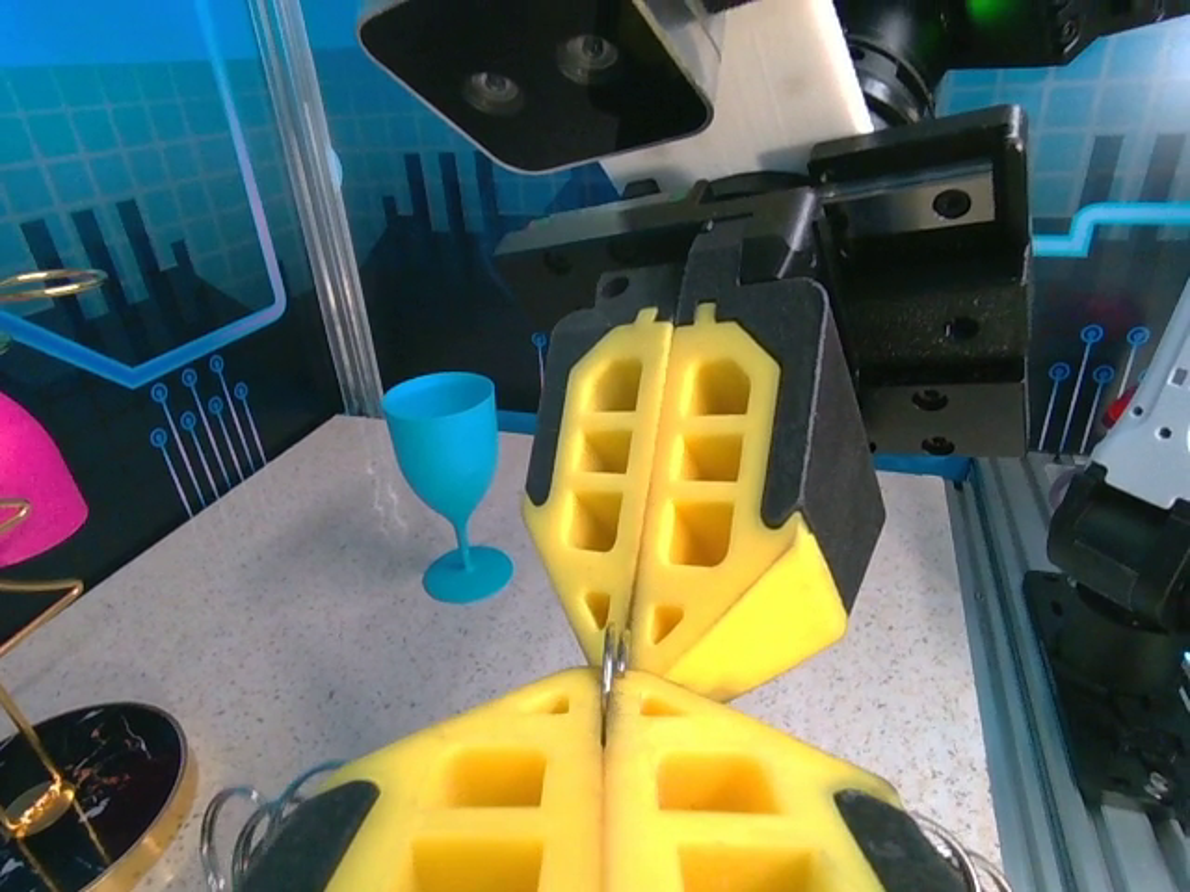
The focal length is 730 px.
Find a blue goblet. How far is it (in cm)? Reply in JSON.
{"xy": [436, 441], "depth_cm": 50.4}
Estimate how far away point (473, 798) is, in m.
0.072
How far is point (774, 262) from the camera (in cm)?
11.7
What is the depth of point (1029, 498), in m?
0.647
